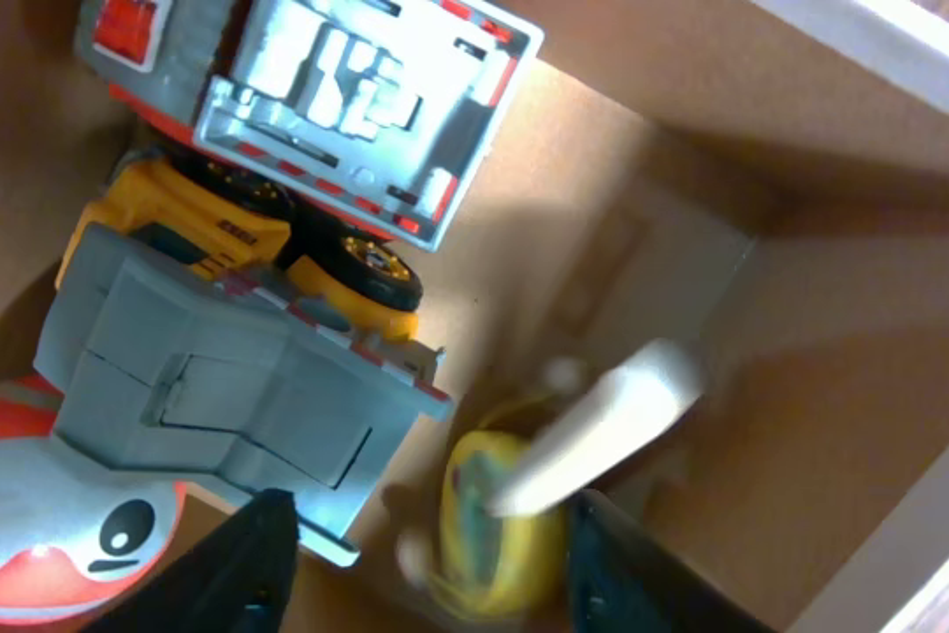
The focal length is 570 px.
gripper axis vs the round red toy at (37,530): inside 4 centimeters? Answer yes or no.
No.
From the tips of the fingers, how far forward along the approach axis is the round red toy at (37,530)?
1.6 centimeters.
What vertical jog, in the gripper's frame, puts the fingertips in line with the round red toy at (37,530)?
Down: 2.0 centimeters.
